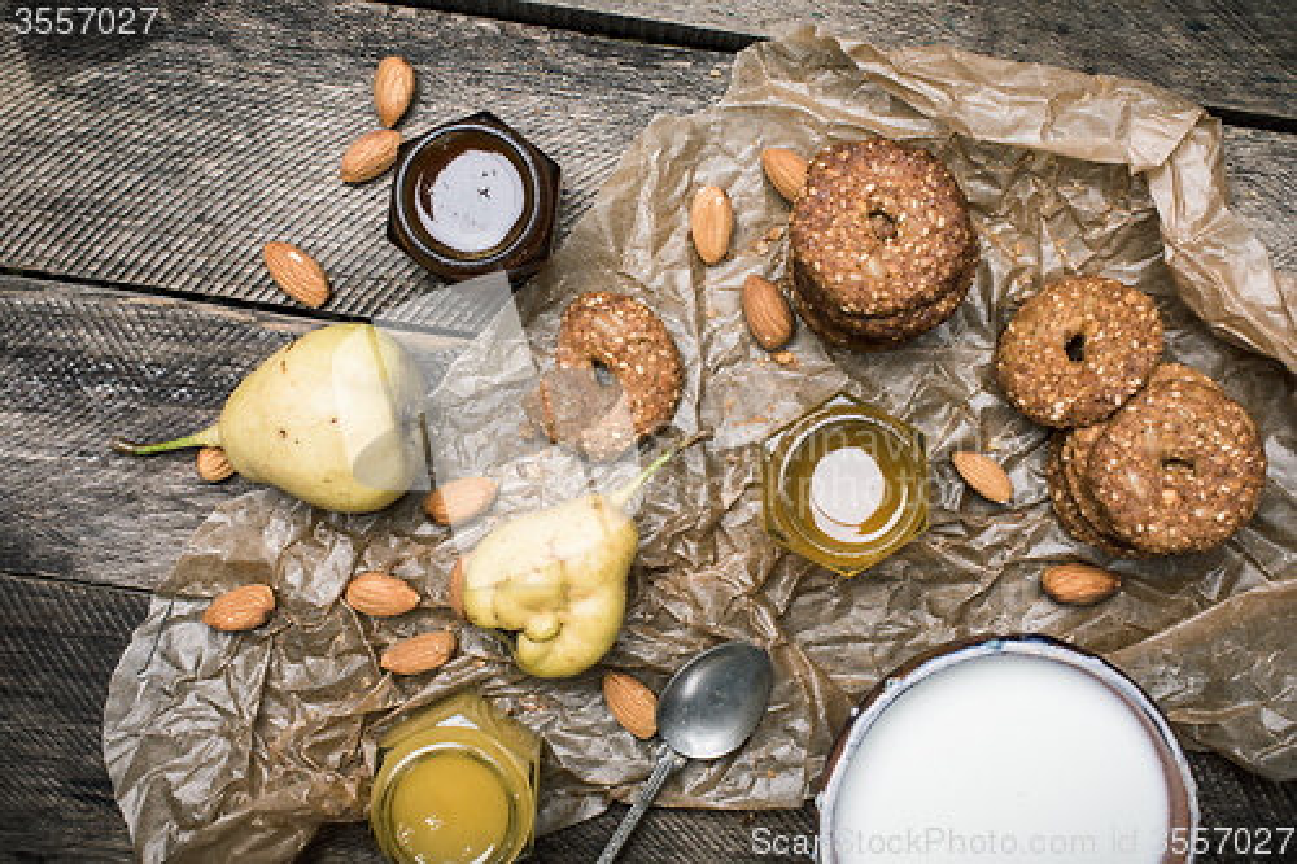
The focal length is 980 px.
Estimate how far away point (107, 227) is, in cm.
38.3
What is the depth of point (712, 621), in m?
0.38
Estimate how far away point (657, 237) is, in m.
0.38
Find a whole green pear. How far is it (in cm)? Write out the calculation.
Position in the image: (322, 421)
Endpoints: (118, 450), (421, 406)
Span in the image = √((421 - 118)² + (450 - 406)²) = 306 px
Actual span ≈ 11.0 cm
Distance = focal length · actual span / span in the image = 980 · 11.0 / 306 = 35.2 cm
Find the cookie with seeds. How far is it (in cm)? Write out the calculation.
Position in the image: (880, 242)
Endpoints: (872, 138), (888, 343)
Span in the image = √((888 - 872)² + (343 - 138)²) = 206 px
Actual span ≈ 7.1 cm
Distance = focal length · actual span / span in the image = 980 · 7.1 / 206 = 33.8 cm
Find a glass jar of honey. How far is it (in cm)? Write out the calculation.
Position in the image: (844, 483)
Endpoints: (763, 494), (927, 476)
Span in the image = √((927 - 763)² + (494 - 476)²) = 165 px
Actual span ≈ 6.1 cm
Distance = focal length · actual span / span in the image = 980 · 6.1 / 165 = 36.2 cm
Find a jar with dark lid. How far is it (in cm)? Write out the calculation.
Position in the image: (475, 201)
Endpoints: (392, 188), (556, 214)
Span in the image = √((556 - 392)² + (214 - 188)²) = 166 px
Actual span ≈ 6.0 cm
Distance = focal length · actual span / span in the image = 980 · 6.0 / 166 = 35.4 cm
